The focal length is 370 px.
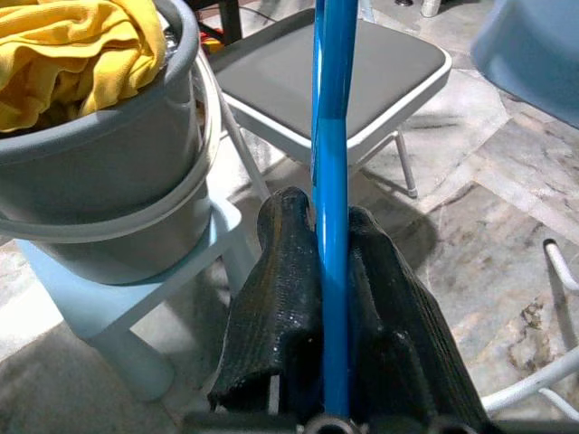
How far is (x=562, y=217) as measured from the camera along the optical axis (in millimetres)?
952

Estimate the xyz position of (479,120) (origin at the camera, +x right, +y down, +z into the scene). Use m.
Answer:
(0.618, -0.301, 1.180)

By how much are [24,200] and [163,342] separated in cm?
54.1

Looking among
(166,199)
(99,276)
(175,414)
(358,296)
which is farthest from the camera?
(175,414)

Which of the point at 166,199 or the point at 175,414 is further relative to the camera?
the point at 175,414

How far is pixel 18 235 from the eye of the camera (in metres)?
0.329

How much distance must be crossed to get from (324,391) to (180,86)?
1.126 feet

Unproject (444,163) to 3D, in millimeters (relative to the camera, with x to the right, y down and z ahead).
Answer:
(455, -147, 1066)

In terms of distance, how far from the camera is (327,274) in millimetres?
66

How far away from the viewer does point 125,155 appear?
339 millimetres

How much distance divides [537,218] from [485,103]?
476 mm

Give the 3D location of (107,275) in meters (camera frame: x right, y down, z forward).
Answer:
(-0.251, 0.085, 0.508)

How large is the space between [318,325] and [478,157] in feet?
3.867

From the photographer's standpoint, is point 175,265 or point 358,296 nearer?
point 358,296

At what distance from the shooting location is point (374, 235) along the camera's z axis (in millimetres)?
72

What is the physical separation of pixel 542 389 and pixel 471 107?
3.027 feet

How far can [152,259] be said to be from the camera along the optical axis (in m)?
0.511

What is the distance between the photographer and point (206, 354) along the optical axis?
764 mm

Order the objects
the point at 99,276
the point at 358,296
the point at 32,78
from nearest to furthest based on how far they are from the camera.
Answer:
the point at 358,296, the point at 32,78, the point at 99,276

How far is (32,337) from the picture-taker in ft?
2.579

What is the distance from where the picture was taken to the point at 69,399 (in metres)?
0.719

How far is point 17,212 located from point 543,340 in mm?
937

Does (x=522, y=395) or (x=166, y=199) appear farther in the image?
(x=522, y=395)
